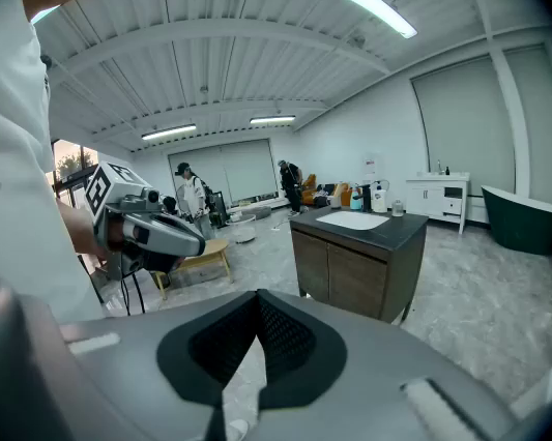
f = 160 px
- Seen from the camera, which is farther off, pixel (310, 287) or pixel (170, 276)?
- Pixel (170, 276)
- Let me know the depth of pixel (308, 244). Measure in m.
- 1.08 m
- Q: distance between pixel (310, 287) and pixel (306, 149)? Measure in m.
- 5.13 m
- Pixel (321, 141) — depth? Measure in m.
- 4.47 m
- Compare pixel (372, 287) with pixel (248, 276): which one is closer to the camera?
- Pixel (372, 287)
